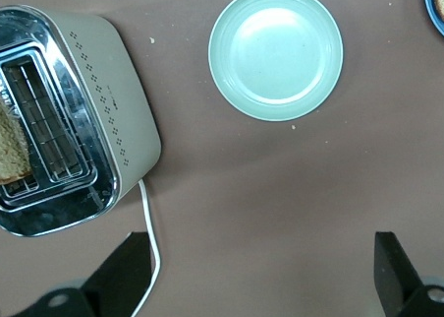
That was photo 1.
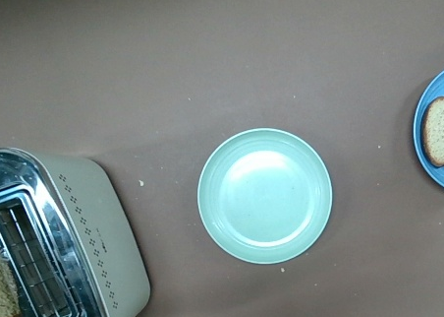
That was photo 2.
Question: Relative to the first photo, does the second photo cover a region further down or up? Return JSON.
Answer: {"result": "up"}

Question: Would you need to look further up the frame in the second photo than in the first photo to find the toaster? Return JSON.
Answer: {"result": "no"}

